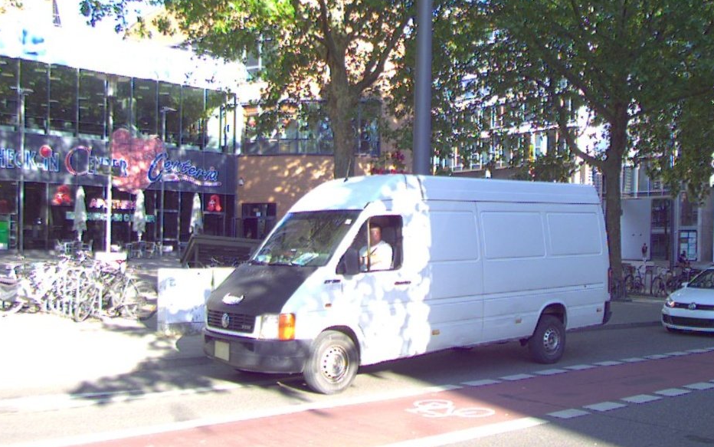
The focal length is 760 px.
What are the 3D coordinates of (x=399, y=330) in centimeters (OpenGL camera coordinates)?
(50, -121, -894)

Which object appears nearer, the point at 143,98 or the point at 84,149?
the point at 84,149

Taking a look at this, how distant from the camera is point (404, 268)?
29.6ft

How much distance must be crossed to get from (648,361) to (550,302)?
61.4 inches

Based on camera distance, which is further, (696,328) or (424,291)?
(696,328)

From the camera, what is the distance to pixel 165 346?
10.6 meters

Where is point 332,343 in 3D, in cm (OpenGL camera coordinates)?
(-27, -127, -828)

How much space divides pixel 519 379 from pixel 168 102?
1778 inches

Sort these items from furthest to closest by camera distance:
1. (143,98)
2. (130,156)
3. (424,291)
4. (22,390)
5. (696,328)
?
(143,98), (130,156), (696,328), (424,291), (22,390)

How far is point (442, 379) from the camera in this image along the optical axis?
9.15m

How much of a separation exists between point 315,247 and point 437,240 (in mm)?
1731

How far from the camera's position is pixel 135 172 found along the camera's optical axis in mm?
42655

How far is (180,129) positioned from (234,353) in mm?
37633

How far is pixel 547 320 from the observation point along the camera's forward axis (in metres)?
10.8

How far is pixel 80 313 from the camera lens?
48.7 ft

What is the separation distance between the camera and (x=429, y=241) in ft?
30.6

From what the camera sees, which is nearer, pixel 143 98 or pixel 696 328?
pixel 696 328

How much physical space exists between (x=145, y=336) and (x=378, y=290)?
4446 mm

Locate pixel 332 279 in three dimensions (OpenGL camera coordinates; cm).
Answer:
(-27, -60, -833)

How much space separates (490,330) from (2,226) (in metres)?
34.6

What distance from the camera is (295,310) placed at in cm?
803

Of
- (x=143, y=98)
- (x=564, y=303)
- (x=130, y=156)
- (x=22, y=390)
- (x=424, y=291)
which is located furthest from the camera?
(x=143, y=98)

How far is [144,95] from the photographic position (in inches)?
1934
